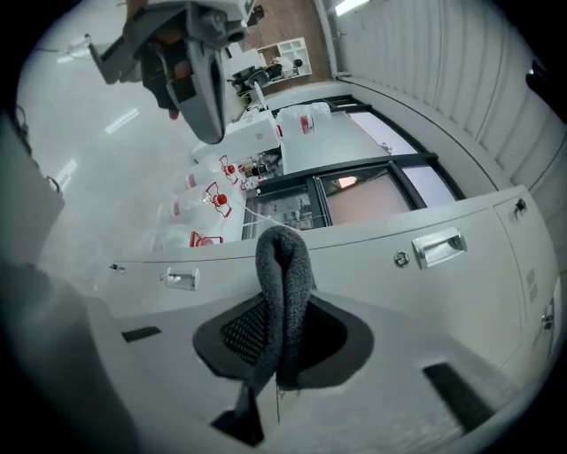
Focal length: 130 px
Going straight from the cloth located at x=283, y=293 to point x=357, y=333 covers 52 millimetres.
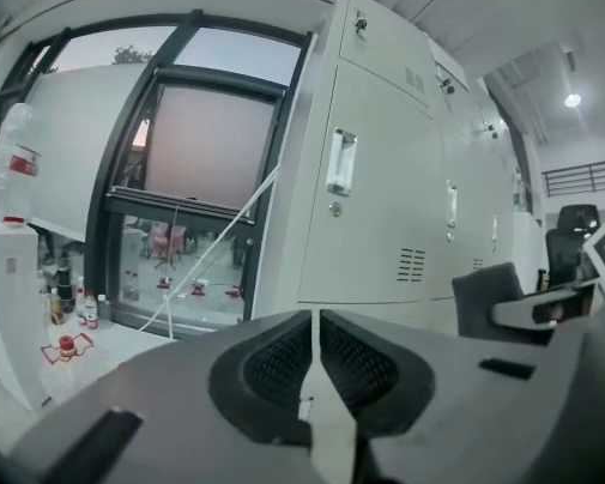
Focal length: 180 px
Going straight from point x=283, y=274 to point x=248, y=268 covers 741 millimetres.
